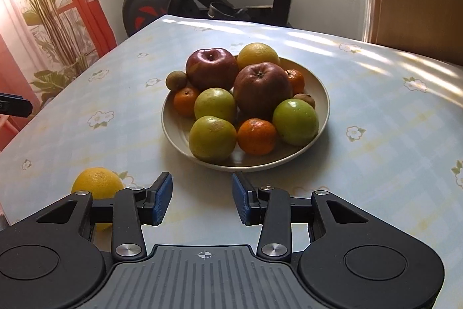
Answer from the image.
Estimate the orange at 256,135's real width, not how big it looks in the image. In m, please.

0.038 m.

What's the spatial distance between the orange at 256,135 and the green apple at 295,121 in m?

0.039 m.

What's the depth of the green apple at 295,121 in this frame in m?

0.222 m.

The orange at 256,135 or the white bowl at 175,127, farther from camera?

The white bowl.

